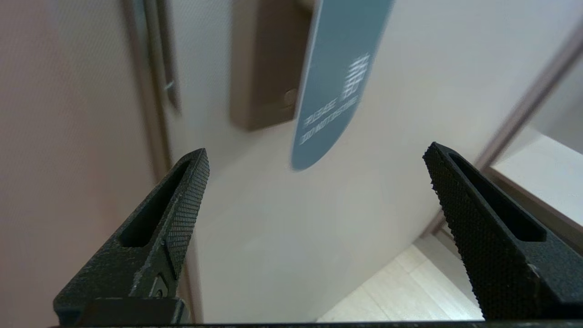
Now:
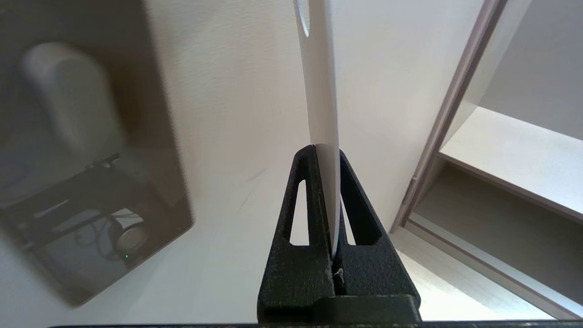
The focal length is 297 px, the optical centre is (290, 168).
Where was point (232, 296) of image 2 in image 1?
[299, 211]
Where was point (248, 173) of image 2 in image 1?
hidden
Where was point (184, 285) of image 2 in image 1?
[281, 175]
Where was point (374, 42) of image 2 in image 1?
[473, 26]
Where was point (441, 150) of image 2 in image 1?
[493, 166]
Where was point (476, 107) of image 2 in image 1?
[543, 136]
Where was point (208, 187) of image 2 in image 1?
hidden
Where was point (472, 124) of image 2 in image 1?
[532, 152]
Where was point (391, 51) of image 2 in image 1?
[483, 42]
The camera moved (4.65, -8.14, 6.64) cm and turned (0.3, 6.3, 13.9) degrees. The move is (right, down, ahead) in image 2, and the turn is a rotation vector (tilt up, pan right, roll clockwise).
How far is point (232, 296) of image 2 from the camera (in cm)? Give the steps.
In image 1: (299, 211)
Lens distortion: small
With the camera's turn undone = (299, 211) rotated by (-0.3, -6.3, -13.9) degrees = (277, 213)
Disparity in y = 213 - 296 = -83 px
Pixels from centre = 213 - 168 = 45 px
Depth = (focal length * move down - pixels from centre * move ahead) / disparity = (297 * (-8.14) - 45 * 6.64) / (-83) = (-2417.58 - 298.8) / (-83) = -2716.38 / (-83) = 32.7 cm
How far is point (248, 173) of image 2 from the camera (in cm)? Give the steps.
In image 1: hidden, so can't triangulate
Estimated depth ≈ 23.9 cm
